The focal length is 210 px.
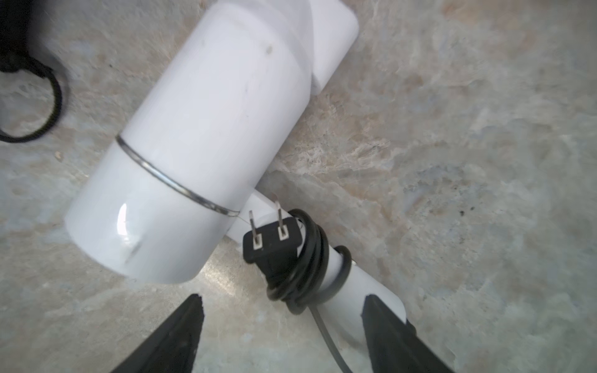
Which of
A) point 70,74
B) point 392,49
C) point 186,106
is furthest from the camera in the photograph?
point 392,49

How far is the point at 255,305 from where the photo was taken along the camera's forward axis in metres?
0.17

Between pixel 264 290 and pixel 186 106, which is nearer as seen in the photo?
pixel 186 106

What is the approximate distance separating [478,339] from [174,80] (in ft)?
1.09

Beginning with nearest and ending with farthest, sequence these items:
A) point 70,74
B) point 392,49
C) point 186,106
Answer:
point 186,106 < point 70,74 < point 392,49

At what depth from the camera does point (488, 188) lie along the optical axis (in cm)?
20.2

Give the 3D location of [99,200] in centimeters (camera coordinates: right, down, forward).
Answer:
(-8.0, 0.6, 9.0)

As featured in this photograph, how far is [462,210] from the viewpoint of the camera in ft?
0.65

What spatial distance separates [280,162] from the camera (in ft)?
0.55

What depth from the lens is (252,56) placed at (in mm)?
94

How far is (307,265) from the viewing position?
0.13 metres

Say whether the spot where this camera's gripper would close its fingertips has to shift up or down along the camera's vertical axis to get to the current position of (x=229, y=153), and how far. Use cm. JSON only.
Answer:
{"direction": "up", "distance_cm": 6.5}

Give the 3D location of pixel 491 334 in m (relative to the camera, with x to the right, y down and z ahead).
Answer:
(0.212, 0.142, 0.214)

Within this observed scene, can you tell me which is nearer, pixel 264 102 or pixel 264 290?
pixel 264 102

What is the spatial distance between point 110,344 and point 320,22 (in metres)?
0.25

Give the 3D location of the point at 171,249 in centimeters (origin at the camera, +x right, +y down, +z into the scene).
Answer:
(-5.3, 2.7, 9.7)

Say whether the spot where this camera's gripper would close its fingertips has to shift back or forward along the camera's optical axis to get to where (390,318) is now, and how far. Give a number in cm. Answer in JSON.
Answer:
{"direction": "back", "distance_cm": 2.1}

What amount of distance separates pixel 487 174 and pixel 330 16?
0.20m

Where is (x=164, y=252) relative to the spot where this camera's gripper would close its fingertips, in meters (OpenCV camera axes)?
(-0.056, -0.023, 0.000)

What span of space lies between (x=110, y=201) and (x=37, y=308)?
139 millimetres

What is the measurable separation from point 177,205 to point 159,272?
1.26 inches

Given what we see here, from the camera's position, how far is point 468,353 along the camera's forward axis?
21.1 centimetres

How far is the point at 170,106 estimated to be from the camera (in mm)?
92

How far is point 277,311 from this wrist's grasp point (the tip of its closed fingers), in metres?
0.09

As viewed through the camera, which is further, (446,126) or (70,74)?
(446,126)

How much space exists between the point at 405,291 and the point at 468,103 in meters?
0.17

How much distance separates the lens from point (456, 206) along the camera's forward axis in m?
0.20
